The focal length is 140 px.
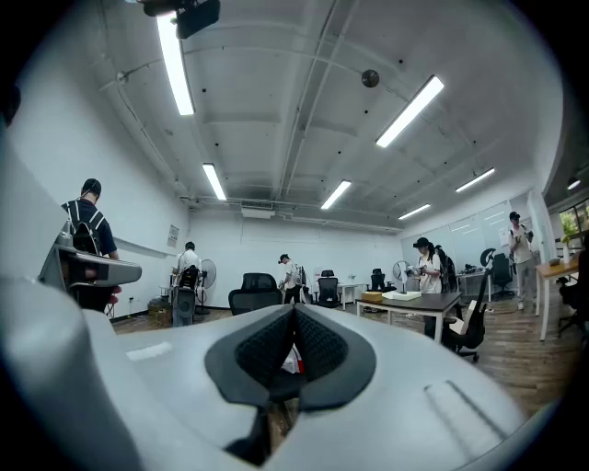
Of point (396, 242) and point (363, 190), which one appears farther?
point (396, 242)

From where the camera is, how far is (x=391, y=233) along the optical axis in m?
5.567

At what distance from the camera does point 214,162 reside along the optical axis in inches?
100.33

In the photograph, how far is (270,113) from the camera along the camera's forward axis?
1814mm

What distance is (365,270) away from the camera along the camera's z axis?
15.635 ft

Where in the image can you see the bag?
[293, 361]

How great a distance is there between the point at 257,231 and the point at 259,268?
3.837 ft

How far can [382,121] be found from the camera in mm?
1873

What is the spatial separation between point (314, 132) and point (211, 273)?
4270 mm

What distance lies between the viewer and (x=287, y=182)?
3.727m

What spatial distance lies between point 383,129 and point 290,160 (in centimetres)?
205.2

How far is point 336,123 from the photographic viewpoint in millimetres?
2044

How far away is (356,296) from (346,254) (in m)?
1.552

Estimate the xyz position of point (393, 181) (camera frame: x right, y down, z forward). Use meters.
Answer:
(3.077, -1.669, 3.600)

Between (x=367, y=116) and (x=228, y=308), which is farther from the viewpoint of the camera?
(x=228, y=308)

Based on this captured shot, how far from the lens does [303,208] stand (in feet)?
14.201

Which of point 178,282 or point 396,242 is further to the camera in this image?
point 396,242

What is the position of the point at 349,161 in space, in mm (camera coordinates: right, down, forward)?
(1336, -1789, 2987)
